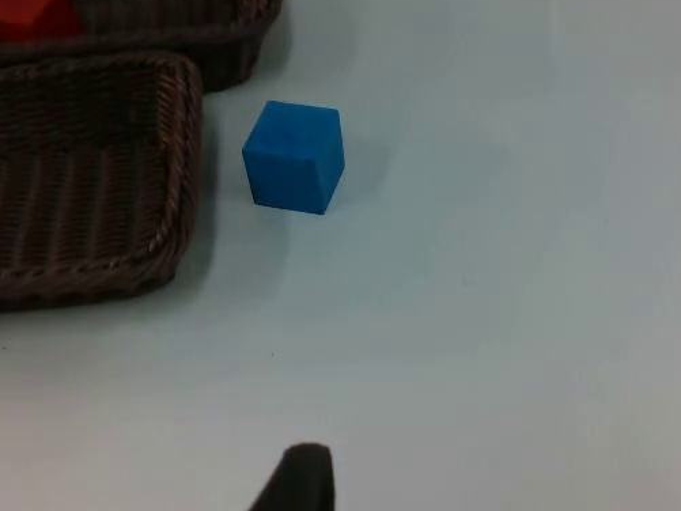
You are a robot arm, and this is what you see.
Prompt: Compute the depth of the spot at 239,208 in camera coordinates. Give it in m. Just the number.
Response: 0.551

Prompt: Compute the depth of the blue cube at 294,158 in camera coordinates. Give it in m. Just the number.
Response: 0.506

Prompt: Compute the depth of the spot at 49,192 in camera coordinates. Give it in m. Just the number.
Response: 0.557

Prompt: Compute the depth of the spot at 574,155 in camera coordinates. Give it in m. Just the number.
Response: 0.554

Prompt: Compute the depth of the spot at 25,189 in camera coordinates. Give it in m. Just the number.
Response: 0.561

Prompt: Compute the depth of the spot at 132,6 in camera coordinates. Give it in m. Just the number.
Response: 0.693

